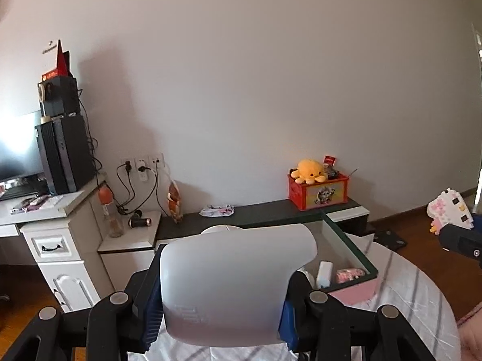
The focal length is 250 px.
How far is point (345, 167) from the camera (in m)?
1.508
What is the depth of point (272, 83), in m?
1.318
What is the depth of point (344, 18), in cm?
121.6
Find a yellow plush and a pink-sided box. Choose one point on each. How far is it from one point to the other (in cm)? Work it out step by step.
Yellow plush: pixel (310, 170), depth ≈ 128.7 cm
Pink-sided box: pixel (337, 249), depth ≈ 46.1 cm
Offset in the image plane ≈ 33.9 cm
Depth offset = 128.7 − 46.1 = 82.6 cm
Distance = √(offset in the image plane² + depth offset²) = √(33.9² + 82.6²) = 89.3 cm
